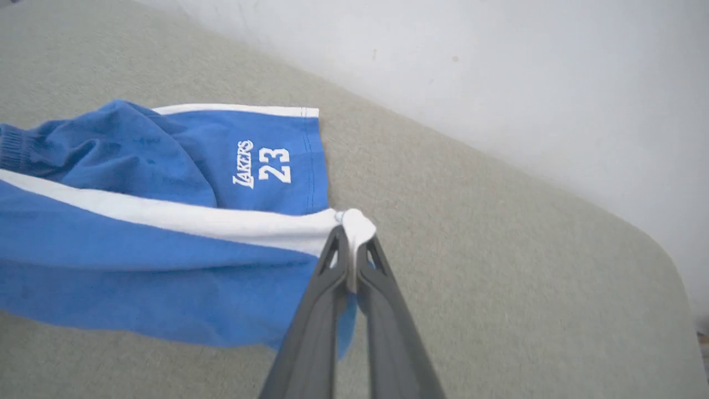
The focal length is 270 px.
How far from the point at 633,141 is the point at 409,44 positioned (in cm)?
36.6

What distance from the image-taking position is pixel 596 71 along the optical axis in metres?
0.34

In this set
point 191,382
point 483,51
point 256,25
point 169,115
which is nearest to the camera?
point 191,382

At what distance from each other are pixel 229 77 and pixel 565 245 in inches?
18.58

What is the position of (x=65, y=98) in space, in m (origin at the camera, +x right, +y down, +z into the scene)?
(-0.332, -0.138, 0.292)

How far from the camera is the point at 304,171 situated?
0.28 meters

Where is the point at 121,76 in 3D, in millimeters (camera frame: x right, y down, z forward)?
(-291, -177, 324)

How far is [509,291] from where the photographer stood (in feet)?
0.86

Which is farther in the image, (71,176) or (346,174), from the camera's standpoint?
(346,174)

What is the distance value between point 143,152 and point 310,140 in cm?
15.8

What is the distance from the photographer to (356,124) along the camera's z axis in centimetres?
35.5

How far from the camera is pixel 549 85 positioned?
38.0cm

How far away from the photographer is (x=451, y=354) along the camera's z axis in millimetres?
223

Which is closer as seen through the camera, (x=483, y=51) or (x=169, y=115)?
(x=169, y=115)

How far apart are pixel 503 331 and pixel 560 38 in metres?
0.37

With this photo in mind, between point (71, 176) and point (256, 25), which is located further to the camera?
point (256, 25)

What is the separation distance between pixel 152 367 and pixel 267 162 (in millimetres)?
194

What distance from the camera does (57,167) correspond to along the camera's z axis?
208mm

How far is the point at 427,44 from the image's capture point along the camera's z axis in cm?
40.6

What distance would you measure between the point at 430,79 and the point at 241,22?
0.38 m

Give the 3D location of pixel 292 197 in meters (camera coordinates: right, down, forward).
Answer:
(-0.059, -0.021, 0.255)

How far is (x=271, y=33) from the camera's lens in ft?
1.64

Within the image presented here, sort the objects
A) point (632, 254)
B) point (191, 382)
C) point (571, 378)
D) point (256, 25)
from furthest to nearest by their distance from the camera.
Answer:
1. point (256, 25)
2. point (632, 254)
3. point (571, 378)
4. point (191, 382)
